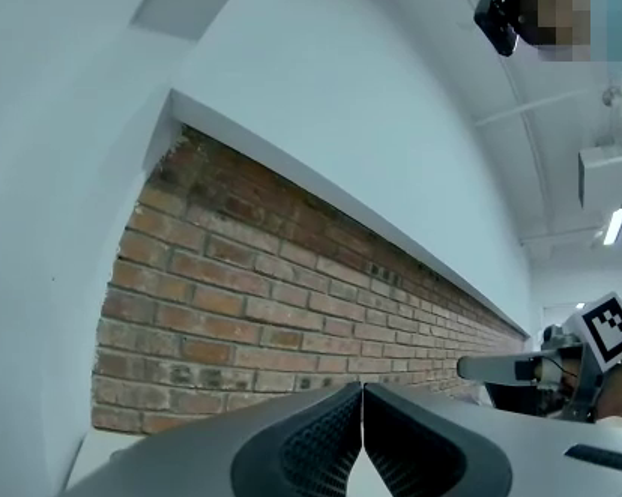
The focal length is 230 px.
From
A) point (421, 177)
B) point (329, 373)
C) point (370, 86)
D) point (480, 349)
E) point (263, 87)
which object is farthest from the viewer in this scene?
point (480, 349)

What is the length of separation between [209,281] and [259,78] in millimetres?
481

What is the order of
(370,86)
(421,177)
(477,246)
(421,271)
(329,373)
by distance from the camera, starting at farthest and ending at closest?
(477,246) → (421,271) → (421,177) → (370,86) → (329,373)

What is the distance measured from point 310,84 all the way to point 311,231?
42.0cm

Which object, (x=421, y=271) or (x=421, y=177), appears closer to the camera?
(x=421, y=177)

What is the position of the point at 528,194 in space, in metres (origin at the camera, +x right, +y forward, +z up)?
(3.026, 2.320, 0.899)

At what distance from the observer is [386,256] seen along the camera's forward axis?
88.5 centimetres

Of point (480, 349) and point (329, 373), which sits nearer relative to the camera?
point (329, 373)

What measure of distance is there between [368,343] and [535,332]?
500.3cm

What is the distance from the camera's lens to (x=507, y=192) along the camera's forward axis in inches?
93.95

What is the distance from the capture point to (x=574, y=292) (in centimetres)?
249.2

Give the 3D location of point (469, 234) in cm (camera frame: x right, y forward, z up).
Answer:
(91.9, 112.8, 10.2)

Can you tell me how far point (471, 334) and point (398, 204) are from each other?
4.308 feet

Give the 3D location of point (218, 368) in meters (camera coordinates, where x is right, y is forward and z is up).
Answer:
(-0.227, 0.487, -0.272)

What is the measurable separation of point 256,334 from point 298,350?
13.4cm

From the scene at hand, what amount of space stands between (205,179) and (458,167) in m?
1.36

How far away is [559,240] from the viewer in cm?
242.1

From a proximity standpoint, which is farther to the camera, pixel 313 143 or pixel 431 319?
pixel 431 319

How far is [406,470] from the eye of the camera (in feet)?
0.19

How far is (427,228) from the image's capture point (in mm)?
826

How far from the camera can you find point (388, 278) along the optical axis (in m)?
0.87

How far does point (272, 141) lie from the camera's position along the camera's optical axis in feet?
1.62

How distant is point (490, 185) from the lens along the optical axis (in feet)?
5.62
